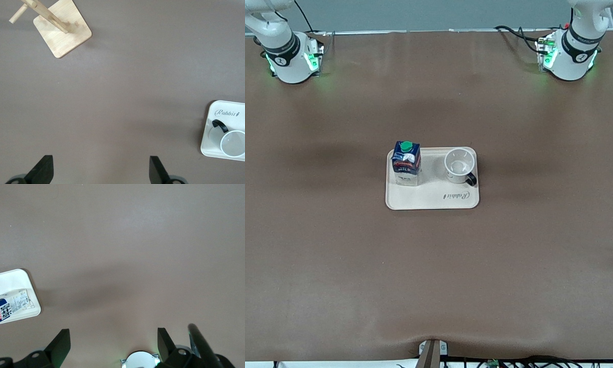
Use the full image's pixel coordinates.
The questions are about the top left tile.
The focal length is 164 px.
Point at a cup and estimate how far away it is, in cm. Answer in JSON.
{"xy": [232, 141], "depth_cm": 56.7}
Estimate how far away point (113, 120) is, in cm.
63.5
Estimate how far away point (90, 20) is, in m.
0.582
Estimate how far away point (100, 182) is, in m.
0.680
